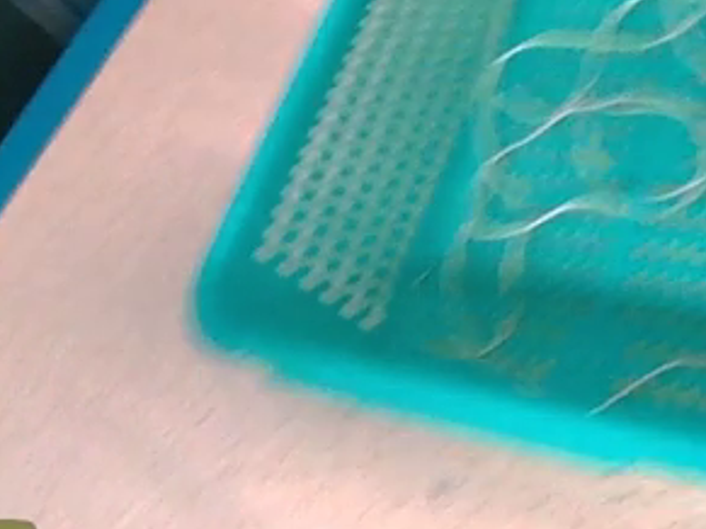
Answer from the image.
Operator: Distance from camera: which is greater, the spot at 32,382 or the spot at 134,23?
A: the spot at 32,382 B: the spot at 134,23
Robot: B
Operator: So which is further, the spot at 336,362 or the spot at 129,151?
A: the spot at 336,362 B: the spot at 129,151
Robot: B
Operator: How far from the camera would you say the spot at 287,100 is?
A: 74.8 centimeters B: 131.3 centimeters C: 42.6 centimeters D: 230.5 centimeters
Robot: C
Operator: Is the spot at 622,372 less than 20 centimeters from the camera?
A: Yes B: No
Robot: B
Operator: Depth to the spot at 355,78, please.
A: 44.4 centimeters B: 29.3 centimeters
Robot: A
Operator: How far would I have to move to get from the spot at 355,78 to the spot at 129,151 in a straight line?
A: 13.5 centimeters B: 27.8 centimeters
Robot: B
